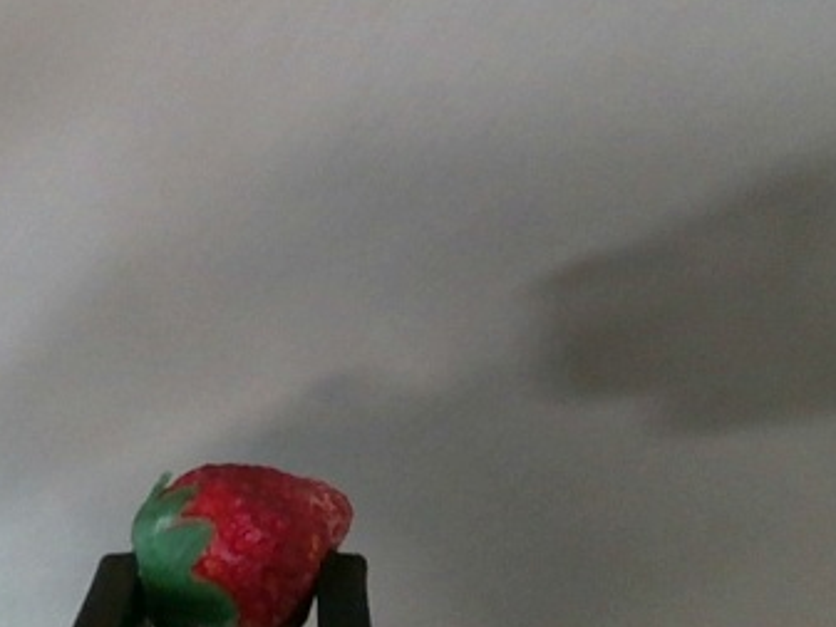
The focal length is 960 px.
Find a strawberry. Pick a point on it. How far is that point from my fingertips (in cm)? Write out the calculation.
Where the fingertips would meet: pixel (233, 608), depth: about 16.4 cm
Strawberry: pixel (231, 541), depth: about 14.0 cm
Ahead = object depth - fingertip depth = 14.0 - 16.4 = -2.4 cm
Right of the fingertips: about 0.1 cm
Down from the fingertips: about -1.8 cm
Distance = sqrt(ahead^2 + right^2 + down^2) = sqrt((-2.4)^2 + 0.1^2 + (-1.8)^2) = 3.0 cm
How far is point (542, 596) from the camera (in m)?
0.226
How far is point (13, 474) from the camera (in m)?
0.312
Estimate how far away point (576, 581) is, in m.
0.220
